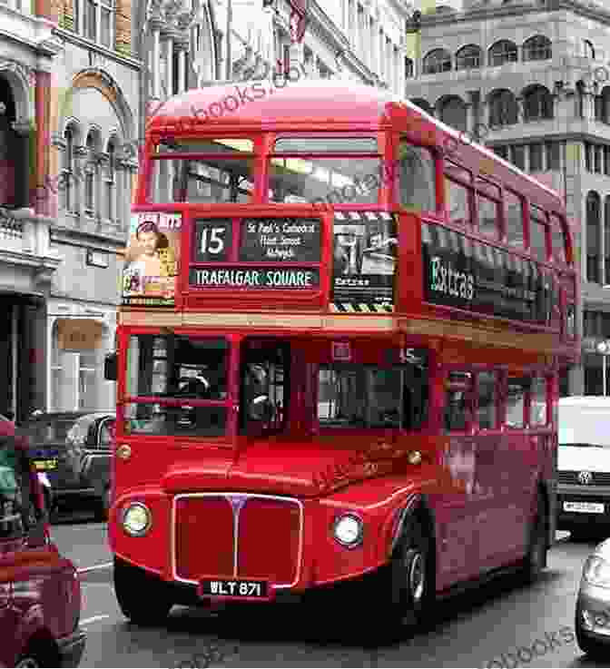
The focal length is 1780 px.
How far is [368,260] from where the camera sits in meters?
13.9

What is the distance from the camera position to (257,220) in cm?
1421

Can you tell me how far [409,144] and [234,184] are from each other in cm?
149

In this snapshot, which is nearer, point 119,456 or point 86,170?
point 119,456

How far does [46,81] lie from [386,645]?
87.0 feet

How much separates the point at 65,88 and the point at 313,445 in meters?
26.2

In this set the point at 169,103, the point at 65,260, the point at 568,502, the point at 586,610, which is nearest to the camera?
the point at 586,610

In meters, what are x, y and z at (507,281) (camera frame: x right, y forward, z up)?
(1.98, 17.38, 0.51)

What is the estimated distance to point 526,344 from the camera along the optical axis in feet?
60.6

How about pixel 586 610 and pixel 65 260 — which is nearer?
pixel 586 610

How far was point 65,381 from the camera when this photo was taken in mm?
39938

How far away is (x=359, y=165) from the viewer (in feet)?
46.9

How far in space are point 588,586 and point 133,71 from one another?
106 ft

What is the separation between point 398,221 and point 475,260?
214 centimetres

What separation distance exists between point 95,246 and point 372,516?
2856 cm

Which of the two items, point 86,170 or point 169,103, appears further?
point 86,170

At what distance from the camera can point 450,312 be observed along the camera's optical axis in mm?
15180

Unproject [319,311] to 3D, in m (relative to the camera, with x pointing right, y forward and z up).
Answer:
(0.12, 13.95, 0.18)

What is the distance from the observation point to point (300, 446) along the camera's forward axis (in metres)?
14.4

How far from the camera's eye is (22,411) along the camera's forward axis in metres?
37.9

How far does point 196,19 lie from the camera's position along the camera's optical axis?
154ft

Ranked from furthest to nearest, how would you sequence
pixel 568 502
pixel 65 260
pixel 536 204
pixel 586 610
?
1. pixel 65 260
2. pixel 568 502
3. pixel 536 204
4. pixel 586 610

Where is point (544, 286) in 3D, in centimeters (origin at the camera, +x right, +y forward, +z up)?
(257, 1911, 52)
